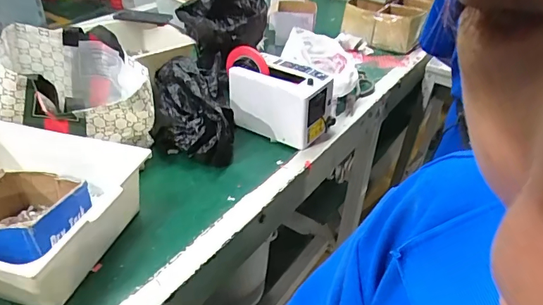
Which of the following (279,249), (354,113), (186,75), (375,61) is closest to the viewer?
(186,75)

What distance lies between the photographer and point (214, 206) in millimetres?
816

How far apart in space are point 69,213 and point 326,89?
0.566 m

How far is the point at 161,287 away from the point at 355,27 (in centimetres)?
110.2

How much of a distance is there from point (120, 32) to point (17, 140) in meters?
0.578

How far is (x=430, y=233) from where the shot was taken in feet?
0.660

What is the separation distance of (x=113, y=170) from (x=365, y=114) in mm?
641

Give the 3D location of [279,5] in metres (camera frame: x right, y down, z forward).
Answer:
(0.029, -0.494, 1.418)

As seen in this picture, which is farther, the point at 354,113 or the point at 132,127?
the point at 354,113

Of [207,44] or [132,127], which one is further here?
[207,44]

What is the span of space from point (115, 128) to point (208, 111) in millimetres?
192

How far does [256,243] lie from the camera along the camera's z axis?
0.819m

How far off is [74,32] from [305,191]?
591 mm

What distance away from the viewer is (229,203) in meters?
0.816

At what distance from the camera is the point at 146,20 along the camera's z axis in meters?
1.307

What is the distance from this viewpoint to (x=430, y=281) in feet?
0.627

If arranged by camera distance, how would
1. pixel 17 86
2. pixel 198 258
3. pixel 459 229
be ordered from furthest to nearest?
1. pixel 17 86
2. pixel 198 258
3. pixel 459 229

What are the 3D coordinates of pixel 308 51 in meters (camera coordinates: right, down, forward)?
(0.099, -0.267, 1.113)

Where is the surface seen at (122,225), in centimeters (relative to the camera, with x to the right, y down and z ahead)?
(-25.7, 12.6, 72.7)

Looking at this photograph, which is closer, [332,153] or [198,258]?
[198,258]

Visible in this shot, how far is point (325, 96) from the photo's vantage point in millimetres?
944

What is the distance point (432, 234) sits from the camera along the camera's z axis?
20.1cm

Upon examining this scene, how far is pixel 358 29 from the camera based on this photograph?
1.424 meters
